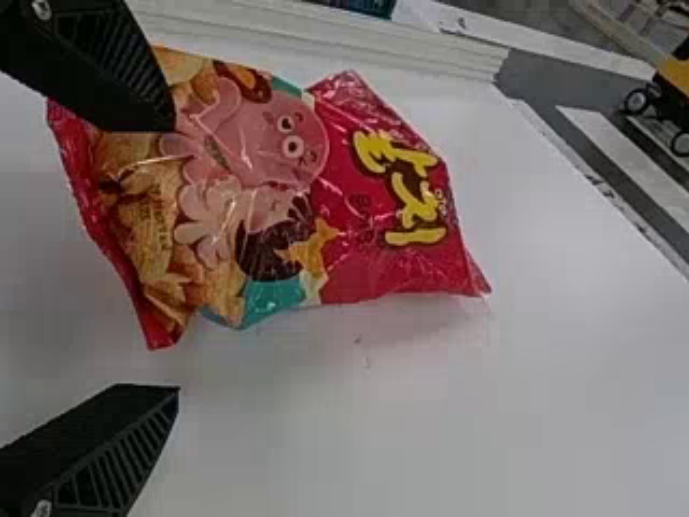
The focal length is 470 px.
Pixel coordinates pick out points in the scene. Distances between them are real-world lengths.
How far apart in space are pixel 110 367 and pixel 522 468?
0.204m

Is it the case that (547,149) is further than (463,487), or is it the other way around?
(547,149)

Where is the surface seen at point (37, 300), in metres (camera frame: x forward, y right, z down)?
(0.201, -0.131, 0.018)

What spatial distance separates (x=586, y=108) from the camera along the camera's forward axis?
336.2cm

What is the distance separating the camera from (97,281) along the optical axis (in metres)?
0.220

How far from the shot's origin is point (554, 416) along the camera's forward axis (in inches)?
10.65

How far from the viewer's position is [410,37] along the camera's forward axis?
512 millimetres

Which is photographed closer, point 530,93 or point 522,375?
point 522,375

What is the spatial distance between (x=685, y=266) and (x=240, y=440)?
2669mm

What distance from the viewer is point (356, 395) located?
230mm

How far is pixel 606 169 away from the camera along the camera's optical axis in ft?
8.810

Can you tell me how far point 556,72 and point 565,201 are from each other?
3.846m

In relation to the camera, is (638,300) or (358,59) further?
(358,59)

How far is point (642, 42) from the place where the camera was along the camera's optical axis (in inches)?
218.04

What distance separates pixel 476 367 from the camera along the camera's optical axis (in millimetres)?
273

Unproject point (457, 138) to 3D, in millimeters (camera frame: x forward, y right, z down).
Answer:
(463, 113, -119)

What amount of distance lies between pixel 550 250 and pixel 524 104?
2854 millimetres
